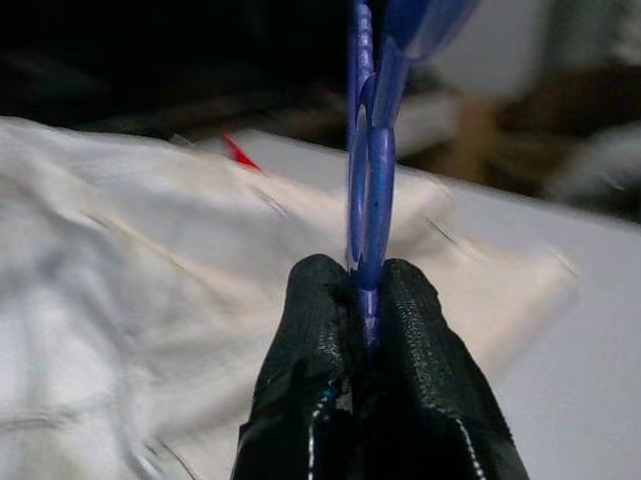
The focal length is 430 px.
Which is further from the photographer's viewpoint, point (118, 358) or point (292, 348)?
point (118, 358)

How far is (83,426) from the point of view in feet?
0.81

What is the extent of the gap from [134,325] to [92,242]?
0.255ft

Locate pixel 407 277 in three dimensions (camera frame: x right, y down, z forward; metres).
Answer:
(0.017, 0.007, 0.083)

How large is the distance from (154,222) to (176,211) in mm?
20

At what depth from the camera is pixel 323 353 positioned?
6.3 centimetres

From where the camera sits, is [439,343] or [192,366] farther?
[192,366]

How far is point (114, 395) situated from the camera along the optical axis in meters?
0.26

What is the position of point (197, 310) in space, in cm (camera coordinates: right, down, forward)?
(-8.9, 5.1, 30.9)

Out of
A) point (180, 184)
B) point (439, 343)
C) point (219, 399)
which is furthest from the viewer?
point (180, 184)

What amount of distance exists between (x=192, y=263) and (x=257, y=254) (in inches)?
2.13

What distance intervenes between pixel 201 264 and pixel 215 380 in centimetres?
10.3

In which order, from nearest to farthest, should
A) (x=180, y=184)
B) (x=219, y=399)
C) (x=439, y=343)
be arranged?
(x=439, y=343) < (x=219, y=399) < (x=180, y=184)

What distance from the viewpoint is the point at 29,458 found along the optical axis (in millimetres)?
234

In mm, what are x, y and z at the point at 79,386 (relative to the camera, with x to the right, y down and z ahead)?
(-149, 91, 263)

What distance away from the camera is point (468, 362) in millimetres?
66

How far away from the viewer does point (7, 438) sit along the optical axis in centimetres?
24.3

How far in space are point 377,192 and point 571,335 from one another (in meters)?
0.29

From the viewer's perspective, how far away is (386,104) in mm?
71

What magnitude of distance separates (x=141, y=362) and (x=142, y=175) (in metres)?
0.16

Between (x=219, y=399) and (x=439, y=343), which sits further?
(x=219, y=399)

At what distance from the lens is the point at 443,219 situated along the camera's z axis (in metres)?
0.46

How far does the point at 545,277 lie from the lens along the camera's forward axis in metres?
0.36
